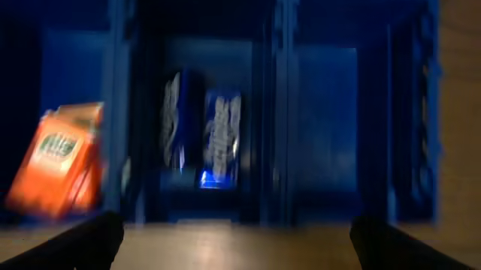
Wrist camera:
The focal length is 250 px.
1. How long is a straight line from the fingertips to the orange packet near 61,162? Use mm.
~137 mm
